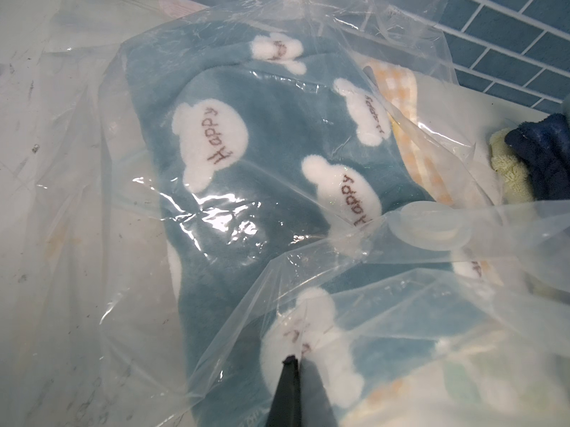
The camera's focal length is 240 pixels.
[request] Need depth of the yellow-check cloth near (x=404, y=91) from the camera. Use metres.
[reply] 0.246 m.
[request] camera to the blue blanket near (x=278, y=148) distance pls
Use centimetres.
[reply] 16.5 cm from the camera.
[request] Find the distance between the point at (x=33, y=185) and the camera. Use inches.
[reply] It's about 7.9 in away.
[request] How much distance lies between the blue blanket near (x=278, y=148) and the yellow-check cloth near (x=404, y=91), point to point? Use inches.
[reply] Roughly 6.8 in.
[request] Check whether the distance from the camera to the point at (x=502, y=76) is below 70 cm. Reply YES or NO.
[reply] YES
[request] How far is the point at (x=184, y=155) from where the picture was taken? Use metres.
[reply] It's roughly 0.181 m from the lens.
